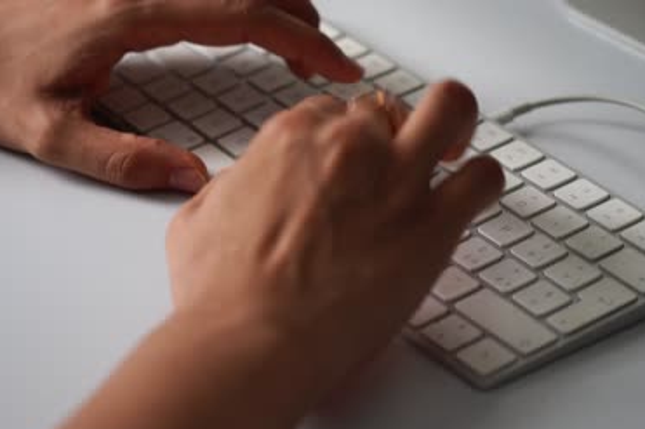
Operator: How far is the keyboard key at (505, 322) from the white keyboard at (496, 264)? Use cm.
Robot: roughly 3.5 centimetres
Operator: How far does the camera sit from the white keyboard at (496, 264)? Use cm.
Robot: roughly 76.4 centimetres
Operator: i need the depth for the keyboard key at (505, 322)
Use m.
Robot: roughly 0.736 metres
